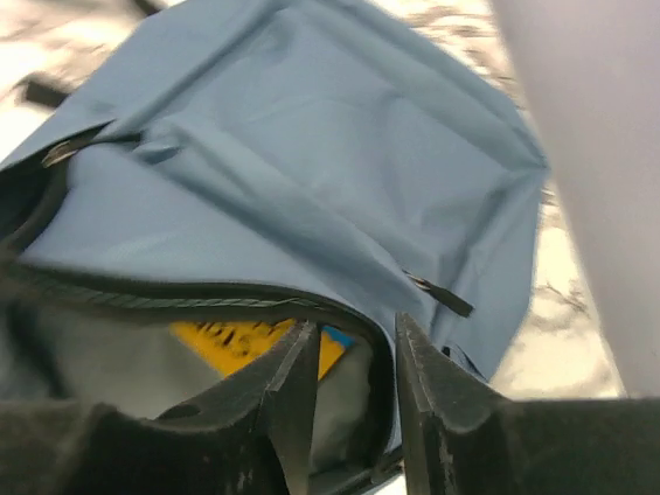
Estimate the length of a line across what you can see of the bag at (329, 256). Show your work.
Physical span ≈ 37.7 cm
Edge pixels: (31, 136), (514, 332)
Span in the image = √((514 − 31)² + (332 − 136)²) = 521 px
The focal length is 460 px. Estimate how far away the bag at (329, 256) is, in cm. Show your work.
Depth = focal length × physical span / span in the image = 460 × 37.7 / 521 = 33.3 cm
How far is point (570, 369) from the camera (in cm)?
42.4
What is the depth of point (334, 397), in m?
0.330
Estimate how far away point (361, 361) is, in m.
0.339
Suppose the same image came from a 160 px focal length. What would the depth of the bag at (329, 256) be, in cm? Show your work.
Depth = focal length × physical span / span in the image = 160 × 37.7 / 521 = 11.6 cm
